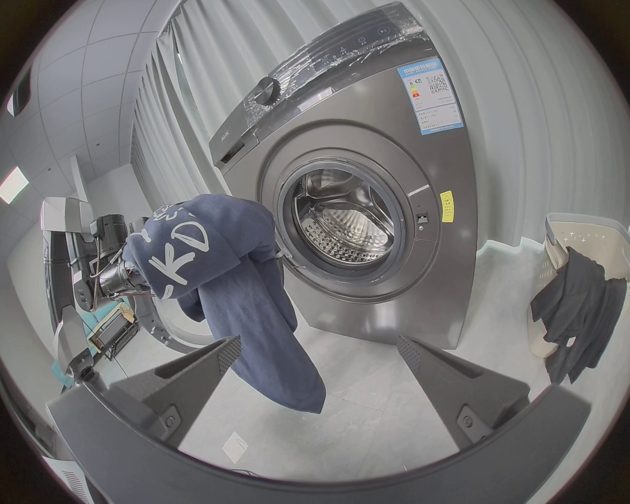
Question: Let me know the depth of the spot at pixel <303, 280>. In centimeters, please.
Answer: About 55.3 centimeters

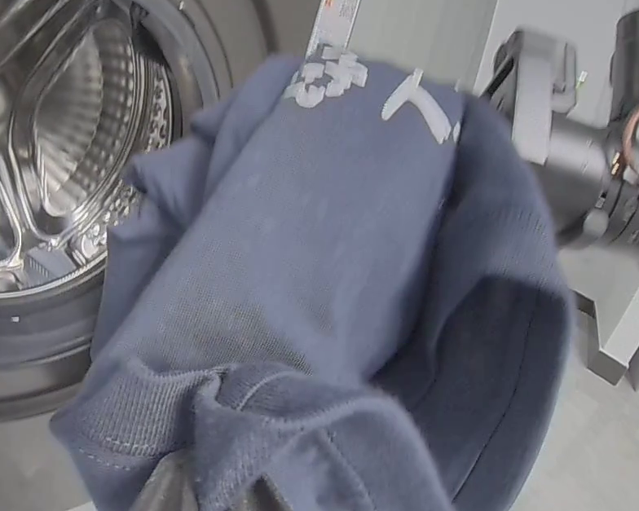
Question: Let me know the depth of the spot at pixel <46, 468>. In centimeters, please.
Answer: About 36.9 centimeters

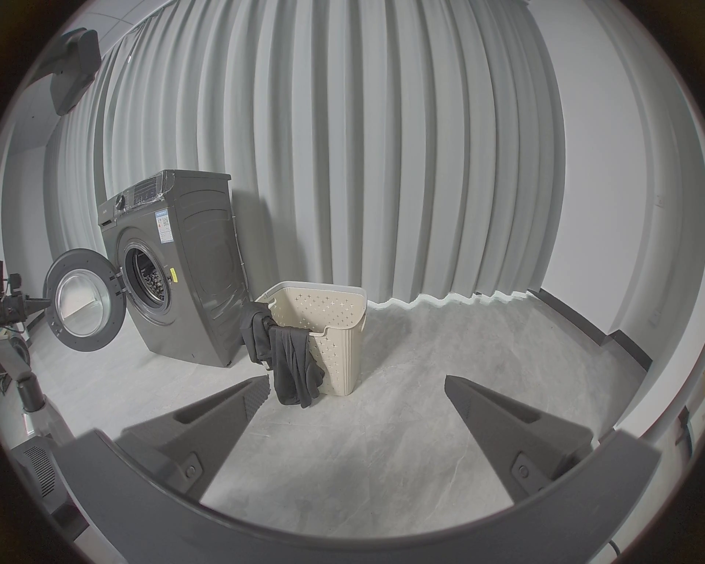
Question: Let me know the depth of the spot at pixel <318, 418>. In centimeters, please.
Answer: About 57.2 centimeters

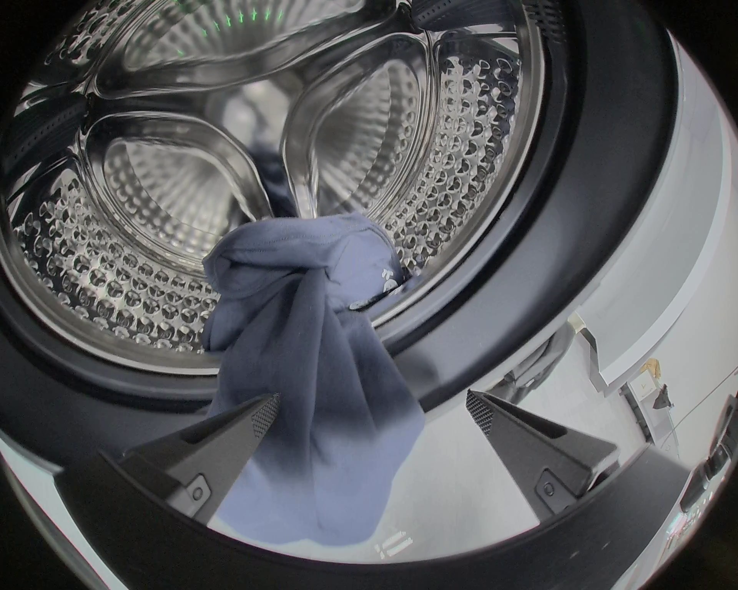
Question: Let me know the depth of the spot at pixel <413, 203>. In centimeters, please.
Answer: About 29.9 centimeters

